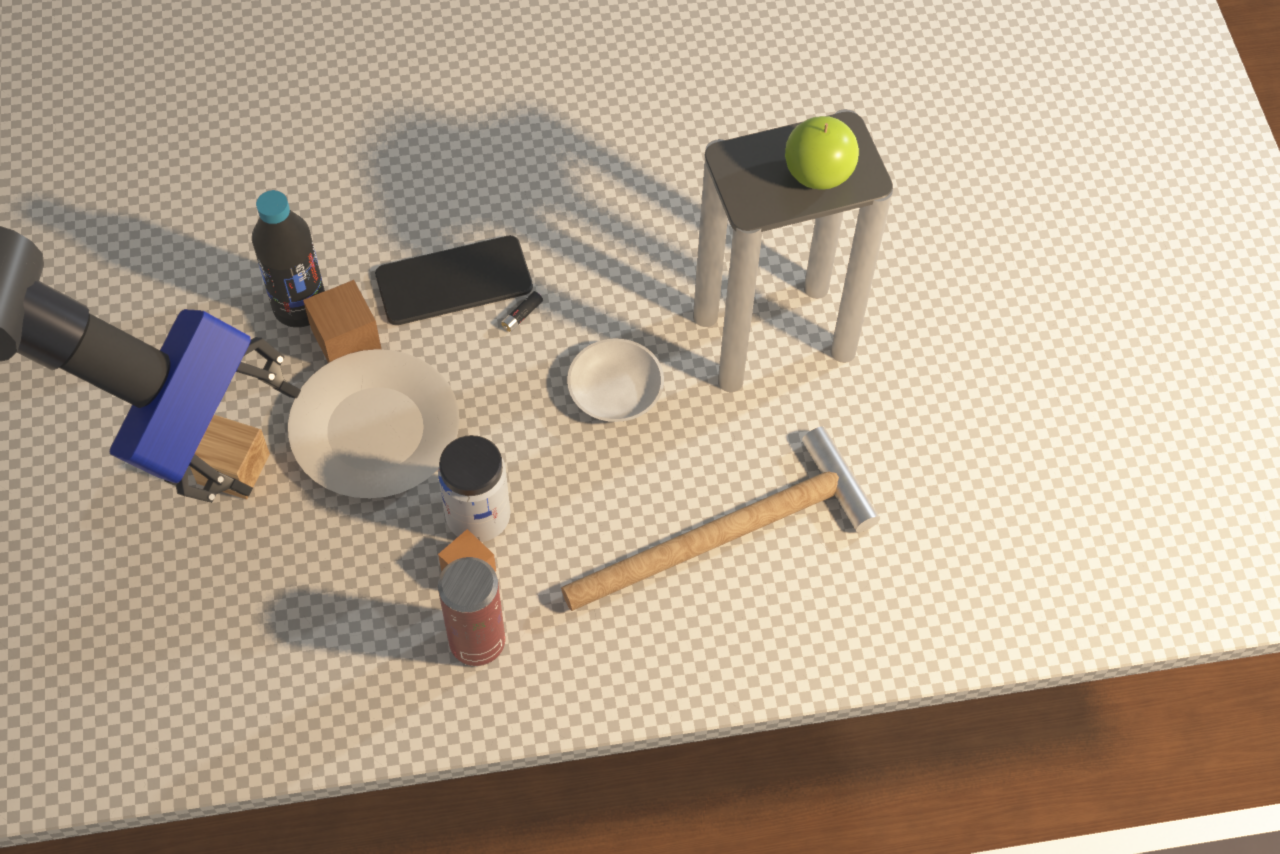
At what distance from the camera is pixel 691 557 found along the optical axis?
173.0 centimetres

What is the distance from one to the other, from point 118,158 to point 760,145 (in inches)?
29.66

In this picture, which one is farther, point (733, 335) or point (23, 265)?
point (733, 335)

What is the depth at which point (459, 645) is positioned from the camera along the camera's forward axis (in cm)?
164.6

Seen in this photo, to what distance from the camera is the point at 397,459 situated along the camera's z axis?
1.788 m

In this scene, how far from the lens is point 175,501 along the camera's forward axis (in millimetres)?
1766

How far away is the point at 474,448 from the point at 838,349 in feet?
1.324

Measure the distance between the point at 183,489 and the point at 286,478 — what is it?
0.404m

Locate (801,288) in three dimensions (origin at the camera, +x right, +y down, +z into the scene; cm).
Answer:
(17.0, -14.5, 189.9)

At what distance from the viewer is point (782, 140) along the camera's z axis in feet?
5.391

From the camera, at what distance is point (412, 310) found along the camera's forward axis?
6.130 ft

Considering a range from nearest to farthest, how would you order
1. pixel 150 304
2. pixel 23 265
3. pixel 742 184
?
pixel 23 265 → pixel 742 184 → pixel 150 304

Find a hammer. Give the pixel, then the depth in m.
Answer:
[738, 524], 1.736 m

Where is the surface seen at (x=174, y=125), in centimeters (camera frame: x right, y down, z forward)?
(-51.3, -33.2, 199.2)

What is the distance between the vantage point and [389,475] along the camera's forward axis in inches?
69.82

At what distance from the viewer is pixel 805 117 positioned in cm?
201.0

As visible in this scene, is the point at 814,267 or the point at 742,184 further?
the point at 814,267

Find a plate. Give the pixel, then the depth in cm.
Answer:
(373, 423), 180.7 cm

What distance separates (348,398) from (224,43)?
0.499 meters
